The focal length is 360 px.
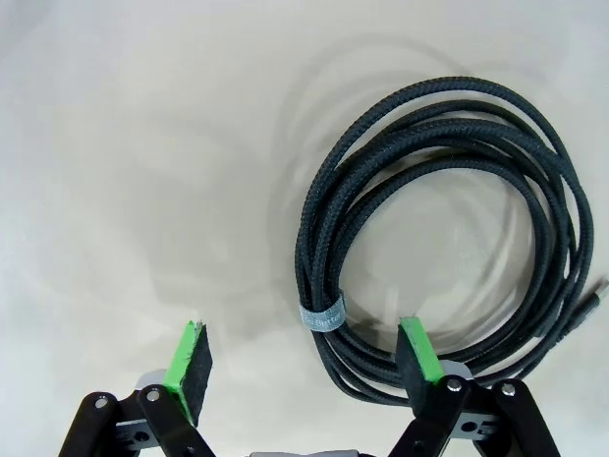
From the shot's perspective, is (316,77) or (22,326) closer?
(316,77)

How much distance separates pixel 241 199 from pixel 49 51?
10.6 centimetres

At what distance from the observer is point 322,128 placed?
12.6 cm

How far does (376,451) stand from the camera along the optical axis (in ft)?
0.640

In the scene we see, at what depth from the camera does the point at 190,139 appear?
125 mm

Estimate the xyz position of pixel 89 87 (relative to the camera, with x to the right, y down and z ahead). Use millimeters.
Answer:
(-84, -56, 115)

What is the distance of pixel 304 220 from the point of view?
125 mm

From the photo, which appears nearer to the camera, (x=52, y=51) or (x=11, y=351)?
(x=52, y=51)

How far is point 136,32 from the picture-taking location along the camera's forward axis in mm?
109

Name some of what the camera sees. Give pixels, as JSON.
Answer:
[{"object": "cable", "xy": [323, 273]}]

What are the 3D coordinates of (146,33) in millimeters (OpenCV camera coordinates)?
(-58, -73, 109)

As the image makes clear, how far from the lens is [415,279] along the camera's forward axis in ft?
0.491

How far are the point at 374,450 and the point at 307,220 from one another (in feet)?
0.547

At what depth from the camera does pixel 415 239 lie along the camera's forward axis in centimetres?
14.3

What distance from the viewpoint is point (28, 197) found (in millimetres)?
128

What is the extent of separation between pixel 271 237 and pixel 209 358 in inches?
2.27

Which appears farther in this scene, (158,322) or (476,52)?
(158,322)

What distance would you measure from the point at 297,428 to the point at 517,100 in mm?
193
